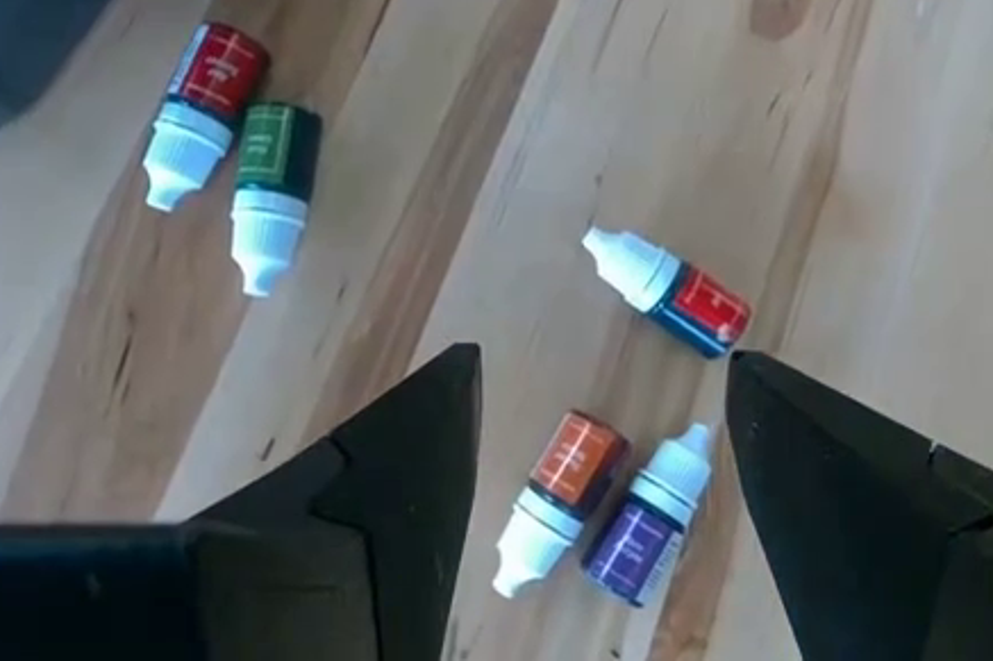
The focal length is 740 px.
Could you tell me how far to the left or right the purple-labelled bottle @ (630, 559) is from the fingers, in inches? -> 0.3 inches to the right, approximately.
I'd like to know the vertical offset, gripper frame, from my fingers' line to the purple-labelled bottle @ (630, 559). Measure in inches. -> Shift 3.0 inches down to line up.
Tell me whether the jaws would still fall short of the purple-labelled bottle @ (630, 559) once pushed 4 inches along their axis. Yes or no? -> no
